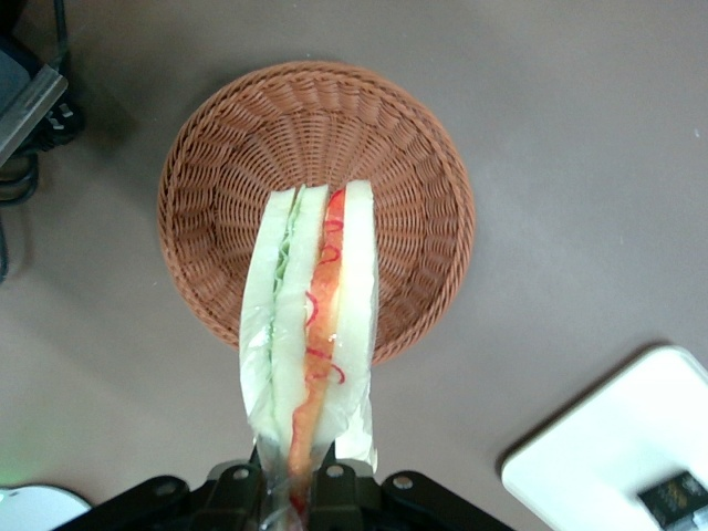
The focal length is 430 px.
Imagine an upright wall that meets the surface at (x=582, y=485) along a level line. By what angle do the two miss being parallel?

About 89 deg.

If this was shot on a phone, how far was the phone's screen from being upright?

About 73 deg.

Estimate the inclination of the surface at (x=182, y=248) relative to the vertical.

About 29 deg.

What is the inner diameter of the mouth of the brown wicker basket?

About 27 centimeters.

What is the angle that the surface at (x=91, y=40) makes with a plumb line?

About 90 deg.

